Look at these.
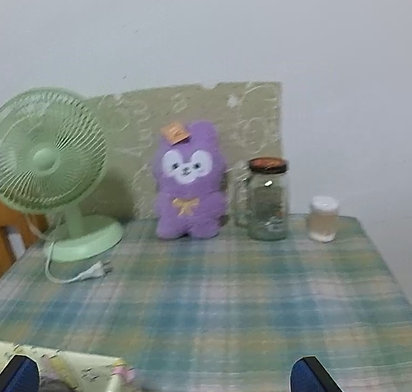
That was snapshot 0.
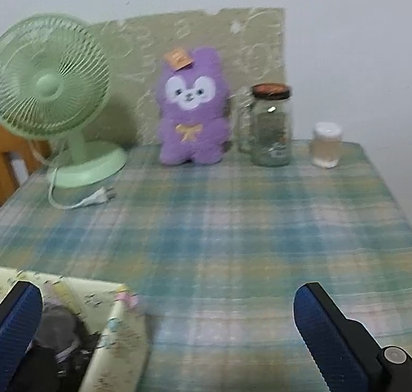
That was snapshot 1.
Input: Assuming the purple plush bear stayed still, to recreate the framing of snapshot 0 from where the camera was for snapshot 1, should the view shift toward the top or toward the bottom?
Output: Toward the top
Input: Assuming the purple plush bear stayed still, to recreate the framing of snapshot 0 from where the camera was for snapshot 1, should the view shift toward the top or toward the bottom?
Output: Toward the top
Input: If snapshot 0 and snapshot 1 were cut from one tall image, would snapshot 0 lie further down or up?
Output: Up
